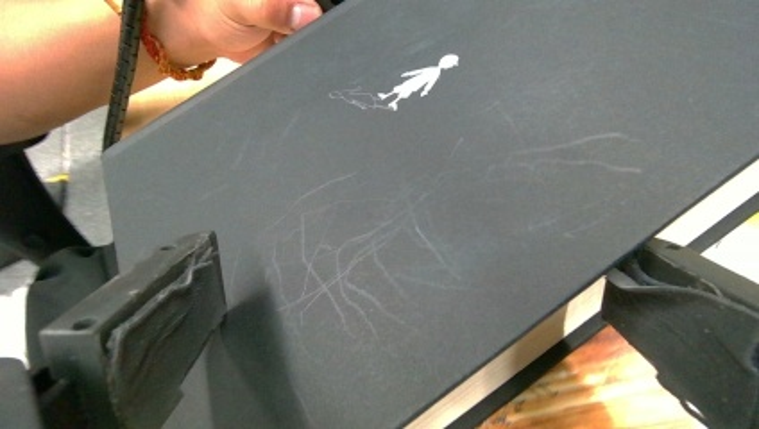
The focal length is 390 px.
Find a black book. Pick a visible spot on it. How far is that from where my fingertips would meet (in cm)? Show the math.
Where the fingertips would meet: at (409, 244), depth ≈ 11.2 cm
Black book: at (448, 179), depth ≈ 9.9 cm
Forward = object depth - fingertip depth = 9.9 - 11.2 = -1.3 cm
Right of the fingertips ≈ 0.9 cm
Down from the fingertips ≈ -1.7 cm
Straight-line distance = √(forward² + right² + down²) = √((-1.3)² + 0.9² + (-1.7)²) = 2.3 cm
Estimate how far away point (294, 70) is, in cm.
16.0
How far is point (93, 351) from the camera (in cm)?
5.2
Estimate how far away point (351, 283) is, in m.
0.09
